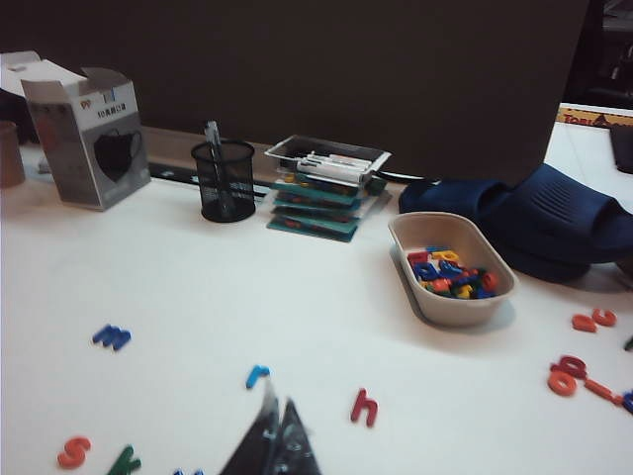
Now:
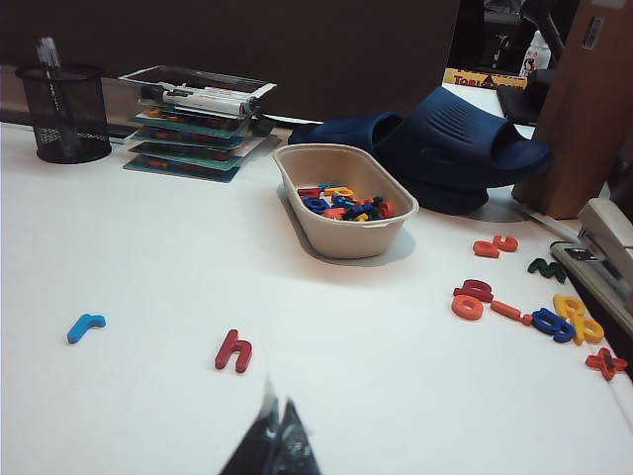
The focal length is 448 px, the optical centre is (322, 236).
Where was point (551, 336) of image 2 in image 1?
out of view
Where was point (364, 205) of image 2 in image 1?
[469, 276]
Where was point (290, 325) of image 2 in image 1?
[406, 387]
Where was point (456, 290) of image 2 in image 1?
[552, 366]
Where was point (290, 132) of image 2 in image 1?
[401, 188]
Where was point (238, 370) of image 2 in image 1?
[368, 424]
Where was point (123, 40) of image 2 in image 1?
[263, 111]
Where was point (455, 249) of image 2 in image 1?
[554, 321]
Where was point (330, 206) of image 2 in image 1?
[438, 273]
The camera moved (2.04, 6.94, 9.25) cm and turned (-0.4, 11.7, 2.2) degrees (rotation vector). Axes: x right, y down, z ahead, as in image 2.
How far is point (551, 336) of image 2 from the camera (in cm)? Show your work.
Same point in image 1: out of view, so can't triangulate
Depth ≈ 34.8 cm
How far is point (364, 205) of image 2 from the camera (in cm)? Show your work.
Same point in image 1: (469, 276)
Lens distortion: small
With the camera's turn undone = (469, 276) rotated by (0.4, -11.7, -2.2) degrees = (374, 267)
Parallax in y = 267 - 205 = 62 px
Pixels from centre = 267 - 236 = 31 px
Depth = (focal length · move down - pixels from centre · move ahead) / parallax = (448 · 6.94 - 31 · 9.25) / 62 = (3109.12 - 286.75) / 62 = 2822.37 / 62 = 45.5 cm
